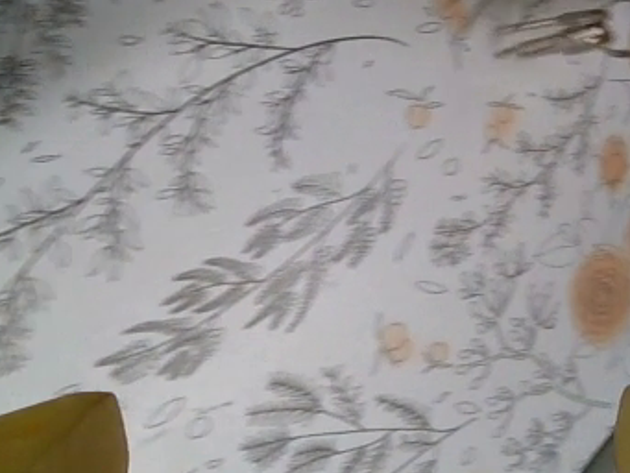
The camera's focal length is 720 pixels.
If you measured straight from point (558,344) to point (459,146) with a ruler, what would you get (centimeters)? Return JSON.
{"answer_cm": 9}
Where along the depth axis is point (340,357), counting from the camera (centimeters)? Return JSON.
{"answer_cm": 23}
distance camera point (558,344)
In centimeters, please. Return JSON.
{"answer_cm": 28}
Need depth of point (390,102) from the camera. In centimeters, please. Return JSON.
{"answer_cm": 23}
